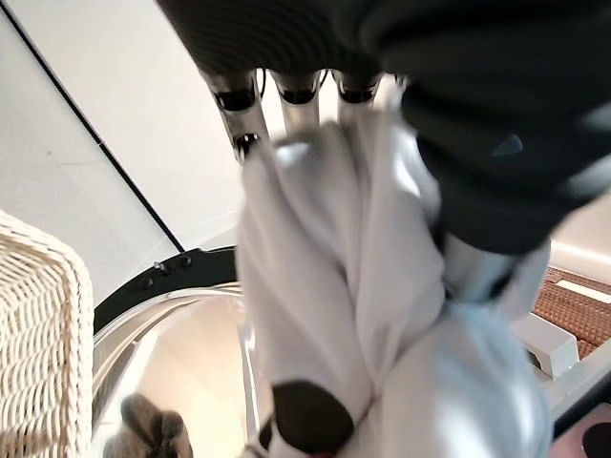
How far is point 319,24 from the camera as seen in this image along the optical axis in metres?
0.06

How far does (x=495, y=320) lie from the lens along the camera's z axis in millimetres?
80

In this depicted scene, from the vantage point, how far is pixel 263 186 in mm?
84

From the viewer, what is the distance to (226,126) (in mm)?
105

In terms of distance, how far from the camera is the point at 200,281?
355mm

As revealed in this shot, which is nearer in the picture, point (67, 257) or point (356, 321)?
point (356, 321)

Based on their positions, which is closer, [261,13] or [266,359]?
[261,13]

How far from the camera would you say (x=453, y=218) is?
0.224 feet

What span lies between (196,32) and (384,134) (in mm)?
48

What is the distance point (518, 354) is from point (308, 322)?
56mm

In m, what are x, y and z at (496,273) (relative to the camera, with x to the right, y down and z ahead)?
(0.046, 0.007, 0.075)

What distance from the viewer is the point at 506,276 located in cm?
7.6

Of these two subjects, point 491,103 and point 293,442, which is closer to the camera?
point 491,103

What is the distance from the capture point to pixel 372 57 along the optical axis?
67mm

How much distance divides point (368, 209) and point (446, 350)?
0.04 meters

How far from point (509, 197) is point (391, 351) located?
48 mm

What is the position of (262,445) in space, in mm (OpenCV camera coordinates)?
(-20, 80, 121)
